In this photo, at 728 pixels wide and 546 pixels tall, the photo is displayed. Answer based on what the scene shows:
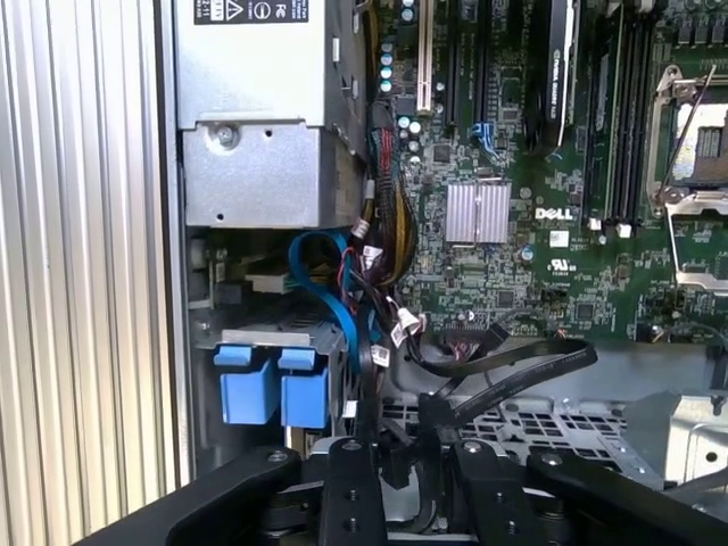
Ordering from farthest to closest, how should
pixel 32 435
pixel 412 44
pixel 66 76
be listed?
pixel 32 435 > pixel 66 76 > pixel 412 44

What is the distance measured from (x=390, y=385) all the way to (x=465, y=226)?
0.460 feet

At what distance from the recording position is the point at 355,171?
0.946 ft

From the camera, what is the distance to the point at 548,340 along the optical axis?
1.082 ft

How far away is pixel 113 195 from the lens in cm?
37.6

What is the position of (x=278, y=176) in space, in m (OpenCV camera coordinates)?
(-0.038, -0.044, 0.195)

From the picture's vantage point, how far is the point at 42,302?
395 millimetres

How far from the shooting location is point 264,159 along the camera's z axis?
195 millimetres

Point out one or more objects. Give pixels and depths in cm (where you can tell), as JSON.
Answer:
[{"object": "blue wire", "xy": [331, 300]}, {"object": "green board", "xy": [512, 262], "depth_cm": 32.9}, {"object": "black wire", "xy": [535, 369]}]

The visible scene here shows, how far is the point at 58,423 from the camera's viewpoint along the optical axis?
16.10 inches

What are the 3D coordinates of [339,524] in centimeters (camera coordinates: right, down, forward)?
(-0.4, 4.3, 7.8)

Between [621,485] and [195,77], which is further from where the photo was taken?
[195,77]

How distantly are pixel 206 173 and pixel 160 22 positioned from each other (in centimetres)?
6.5

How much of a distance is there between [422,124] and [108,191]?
10.55 inches

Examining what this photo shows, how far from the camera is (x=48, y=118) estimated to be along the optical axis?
374 mm

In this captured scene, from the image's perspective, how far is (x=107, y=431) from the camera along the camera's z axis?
40.4 centimetres

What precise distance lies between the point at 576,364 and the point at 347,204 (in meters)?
0.149

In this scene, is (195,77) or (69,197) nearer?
(195,77)
